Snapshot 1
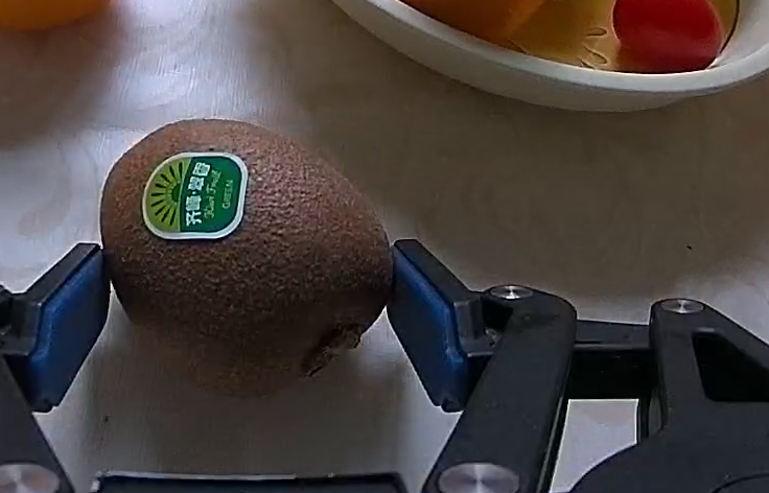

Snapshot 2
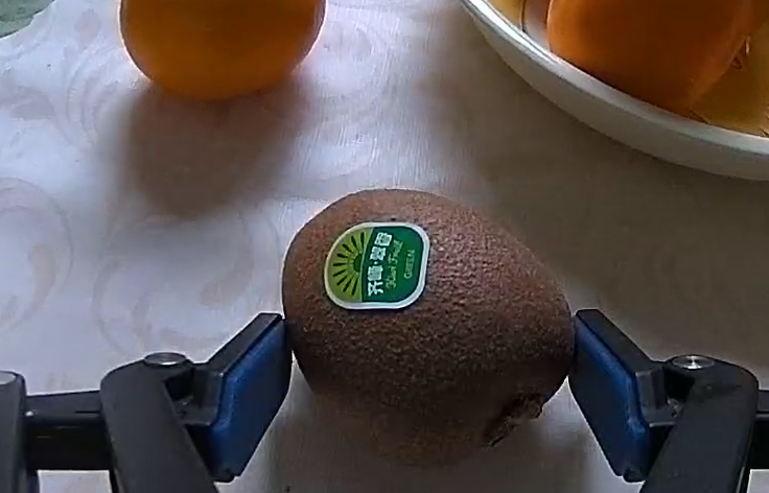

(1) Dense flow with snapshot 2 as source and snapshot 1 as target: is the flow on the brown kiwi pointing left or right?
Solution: Left
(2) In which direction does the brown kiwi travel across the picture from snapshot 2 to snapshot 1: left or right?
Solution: Left
